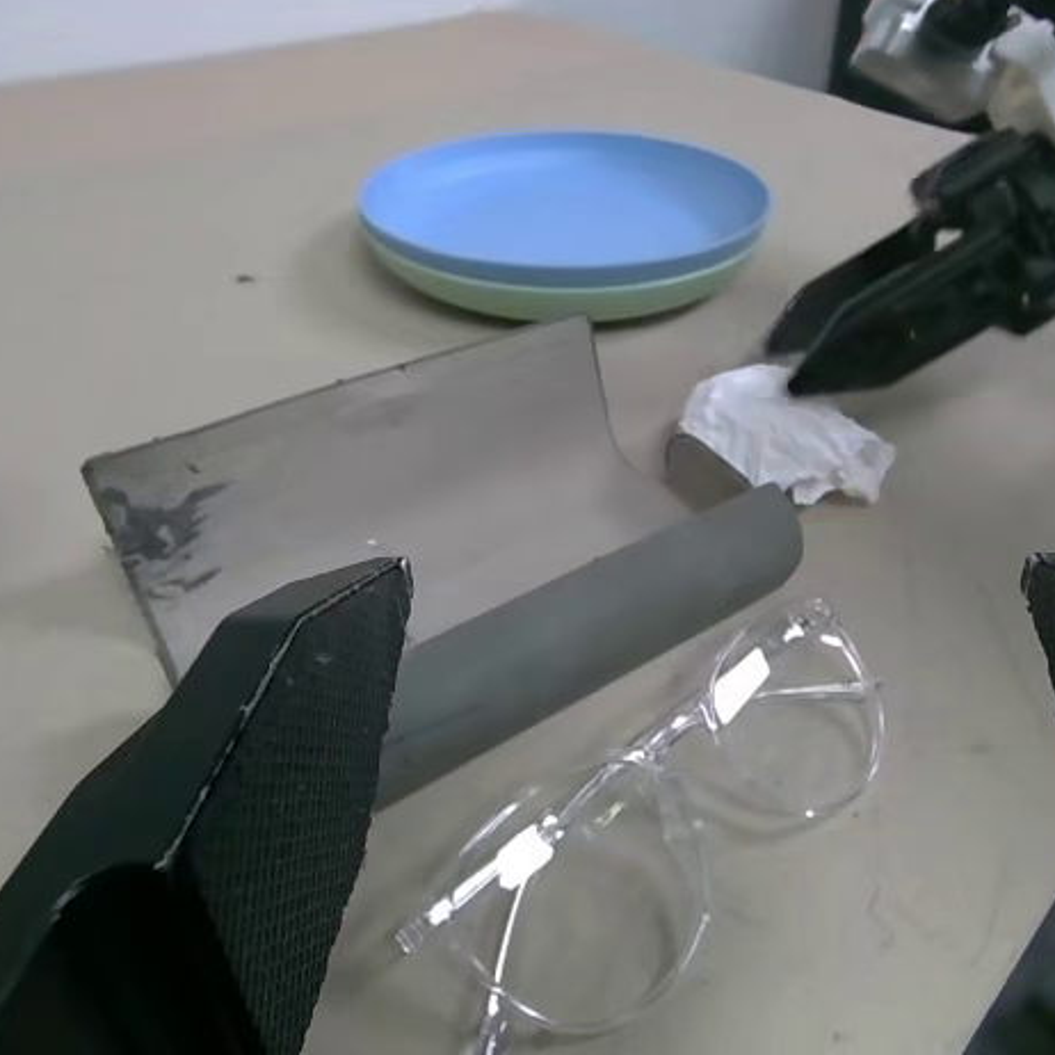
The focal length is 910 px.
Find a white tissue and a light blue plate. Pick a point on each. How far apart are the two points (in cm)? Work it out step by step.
White tissue: at (807, 448), depth ≈ 27.4 cm
Light blue plate: at (558, 208), depth ≈ 44.2 cm
Gap across the image ≈ 15.8 cm
Depth gap = 44.2 − 27.4 = 16.8 cm
Distance = √(gap across the image² + depth gap²) = √(15.8² + 16.8²) = 23.1 cm
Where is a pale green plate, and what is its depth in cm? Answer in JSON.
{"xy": [517, 302], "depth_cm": 35.0}
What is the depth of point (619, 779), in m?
0.207
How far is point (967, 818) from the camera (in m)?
0.203
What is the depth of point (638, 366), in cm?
35.0
